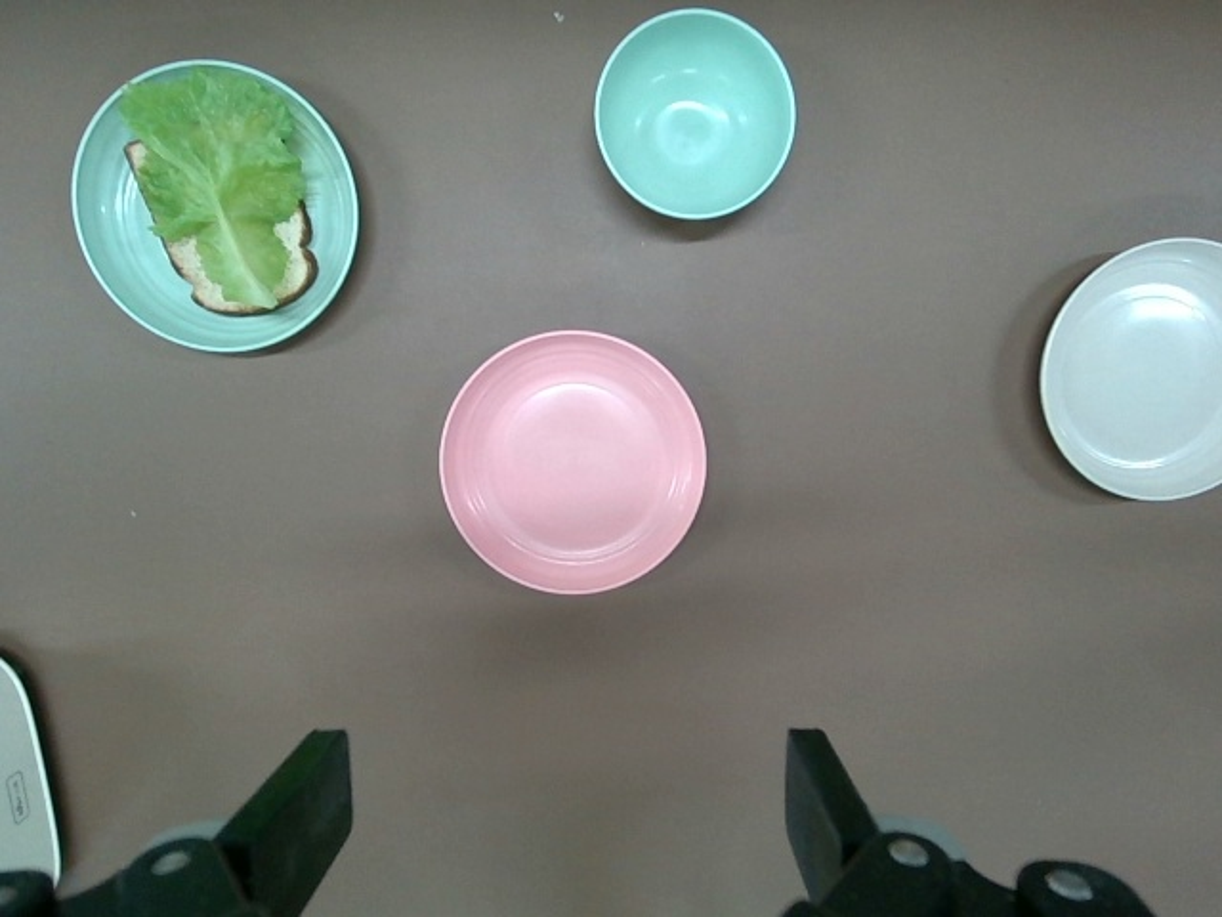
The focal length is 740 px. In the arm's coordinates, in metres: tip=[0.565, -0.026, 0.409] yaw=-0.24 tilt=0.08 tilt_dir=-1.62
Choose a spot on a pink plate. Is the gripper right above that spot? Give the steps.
Pink plate: pixel (573, 463)
Where the gripper would land: (596, 460)
Gap right in the image: about -0.017 m
Gap up in the image: about -0.002 m
Image right, in the arm's axes = (cos(yaw), sin(yaw)) = (cos(-0.24), sin(-0.24)) = (0.971, -0.238)
Image up, in the arm's axes = (-sin(yaw), cos(yaw)) = (0.238, 0.971)
Move = gap right * image right + gap up * image up = -0.017 * (0.971, -0.238) + (-0.002) * (0.238, 0.971) = (-0.017, 0.002) m
Target = tip + move = (0.565, -0.026) + (-0.017, 0.002) = (0.548, -0.024) m
Length of the move = sqrt((-0.017)^2 + 0.002^2) = 0.017 m
Lined up (within 0.02 m)? 0.017 < 0.02, so yes
